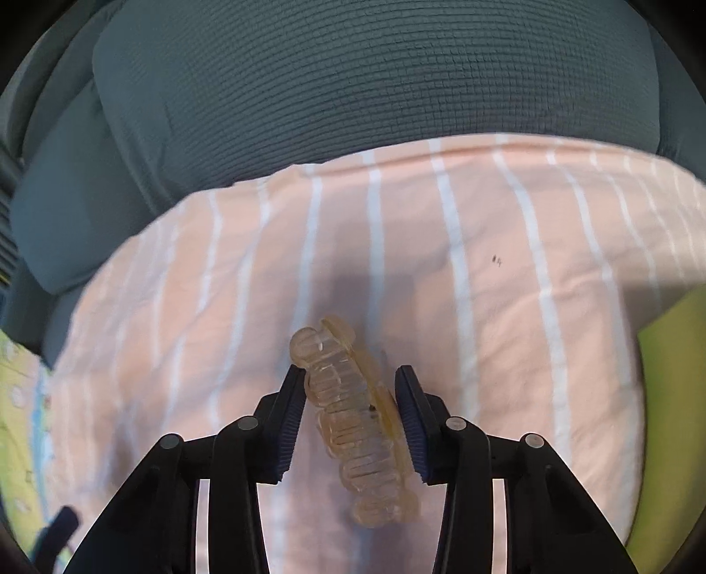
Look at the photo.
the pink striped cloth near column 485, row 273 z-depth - 15 centimeters
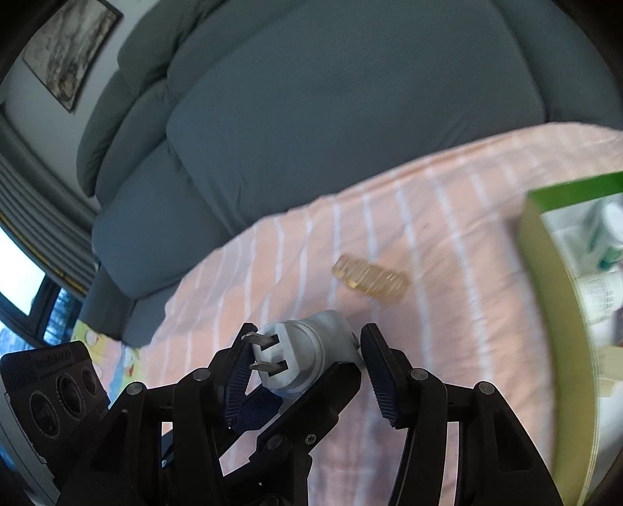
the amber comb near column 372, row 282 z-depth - 23 centimeters
